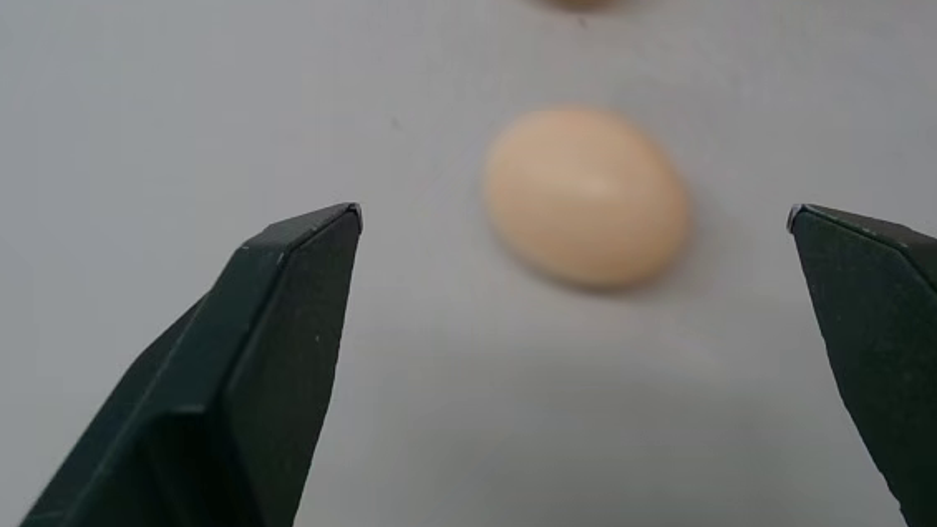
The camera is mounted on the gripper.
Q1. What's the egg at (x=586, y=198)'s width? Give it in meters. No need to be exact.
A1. Around 0.05 m across.

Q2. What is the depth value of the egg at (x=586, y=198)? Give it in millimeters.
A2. Looks like 142 mm.

